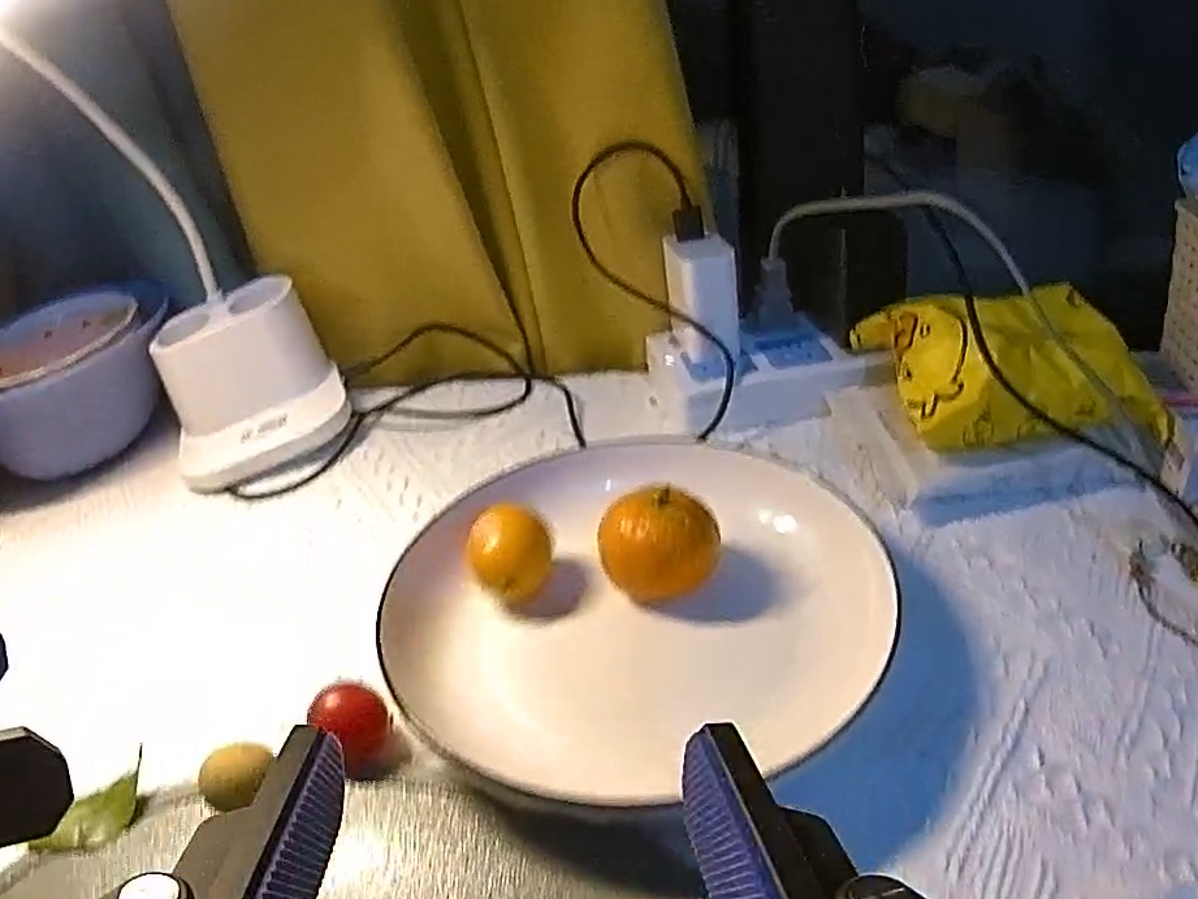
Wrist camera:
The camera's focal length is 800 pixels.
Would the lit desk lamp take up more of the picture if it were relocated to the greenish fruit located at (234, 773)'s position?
yes
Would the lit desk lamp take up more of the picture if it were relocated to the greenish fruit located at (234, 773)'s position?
yes
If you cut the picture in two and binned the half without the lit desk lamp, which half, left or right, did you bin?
right
